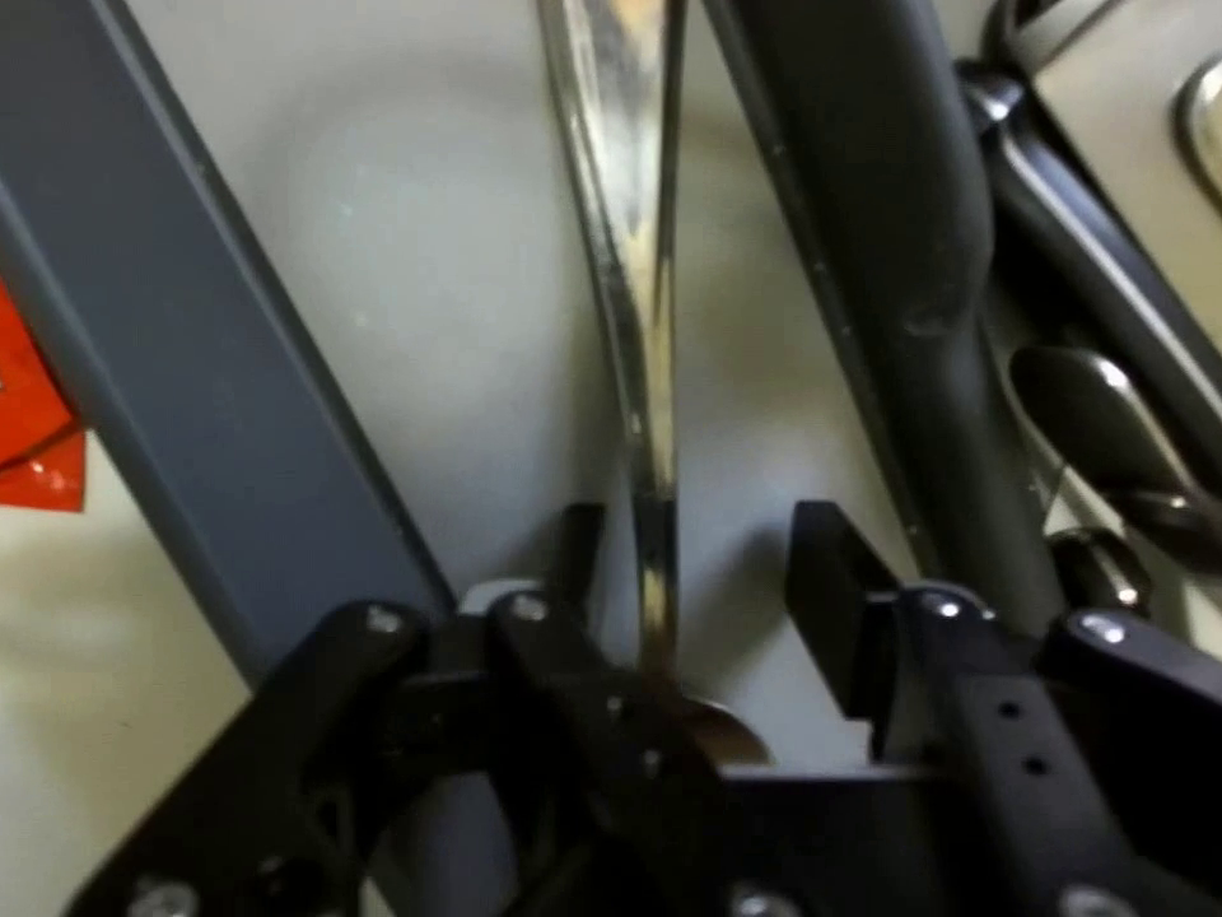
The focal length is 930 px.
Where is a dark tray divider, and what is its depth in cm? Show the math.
Location: (876, 255)
Endpoints: (829, 332), (989, 272)
Span in the image = √((989 − 829)² + (332 − 272)²) = 171 px
Physical span ≈ 2.9 cm
Depth = focal length × physical span ÷ span in the image = 930 × 2.9 ÷ 171 = 15.8 cm
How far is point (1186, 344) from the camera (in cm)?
14.7
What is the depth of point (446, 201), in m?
0.155
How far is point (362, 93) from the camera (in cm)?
15.0
